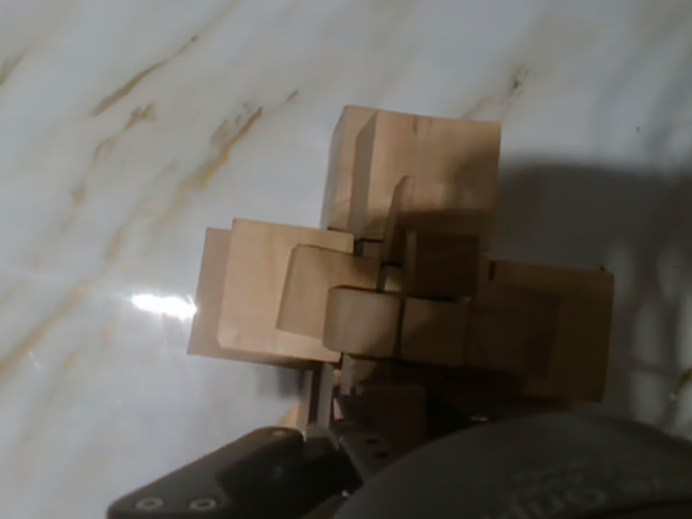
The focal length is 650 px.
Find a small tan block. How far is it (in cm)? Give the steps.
Location: (325, 268)
Edge pixels: (319, 338), (337, 250)
Size in pixels = sqrt((337 - 319)^2 + (338 - 250)^2) = 90 px
Real size ≈ 3.0 cm
Distance from the camera = focal length * real size / size in pixels = 650 * 3.0 / 90 = 21.7 cm
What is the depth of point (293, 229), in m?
0.247
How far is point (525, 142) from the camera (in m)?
0.365
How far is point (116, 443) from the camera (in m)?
0.350
